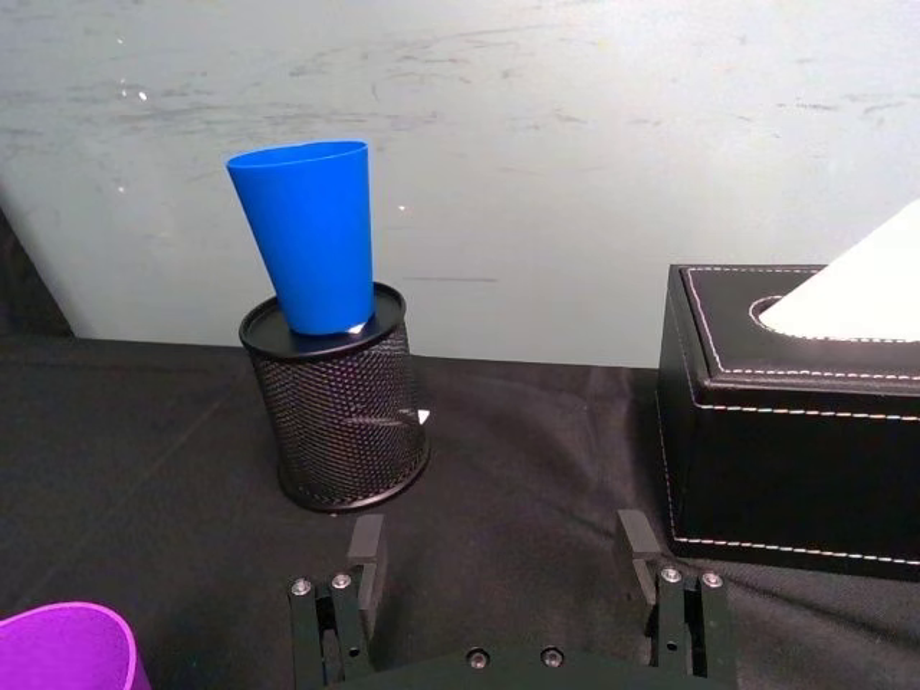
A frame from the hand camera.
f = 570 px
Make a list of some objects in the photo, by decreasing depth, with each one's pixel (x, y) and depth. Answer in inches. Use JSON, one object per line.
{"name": "black mesh pen holder", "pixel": [342, 408], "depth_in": 10.6}
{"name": "blue plastic cup", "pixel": [306, 210], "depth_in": 9.3}
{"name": "black leather tissue box", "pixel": [781, 449], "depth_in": 8.7}

